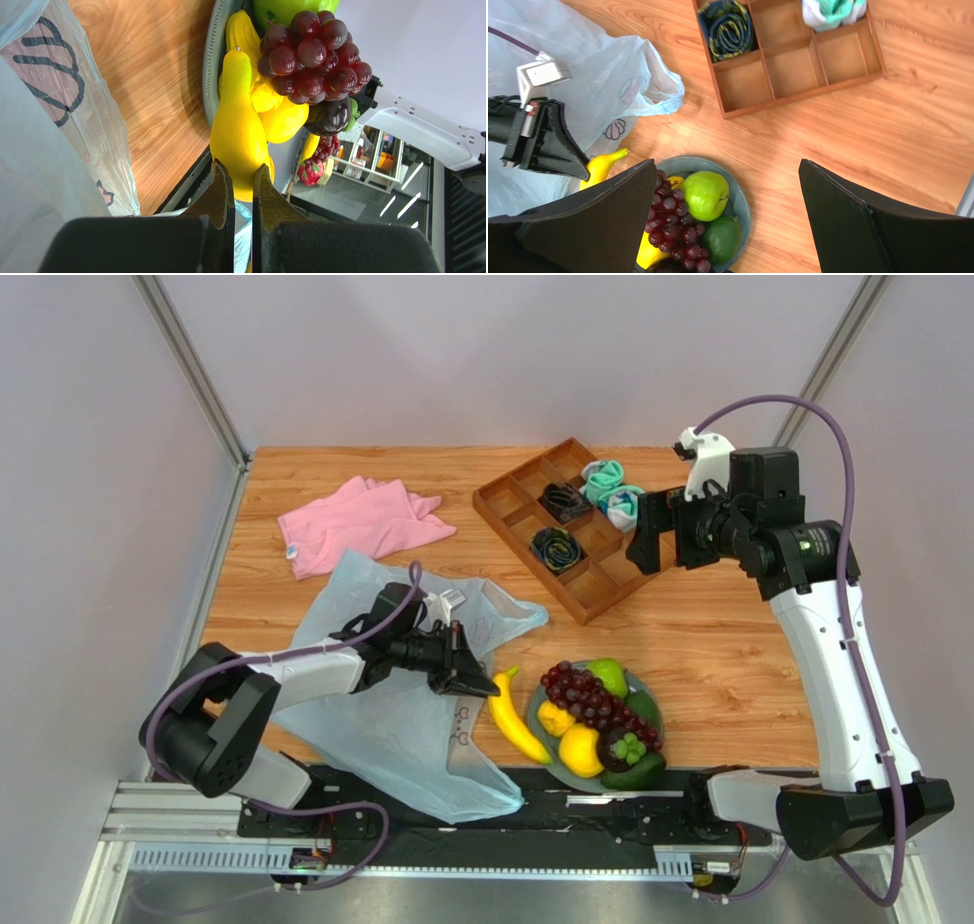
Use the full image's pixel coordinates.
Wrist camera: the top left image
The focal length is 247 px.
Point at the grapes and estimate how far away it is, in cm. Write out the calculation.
Position in the image: (311, 57)
Opposite edges: (311, 38), (311, 67)
Span in the image = 67 - 38 = 29 px
True span ~ 1.9 cm
Distance = focal length * true span / span in the image = 247 * 1.9 / 29 = 16.2 cm
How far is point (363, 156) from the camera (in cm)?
436.3
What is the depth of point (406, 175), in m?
4.285
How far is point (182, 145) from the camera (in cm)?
23.4
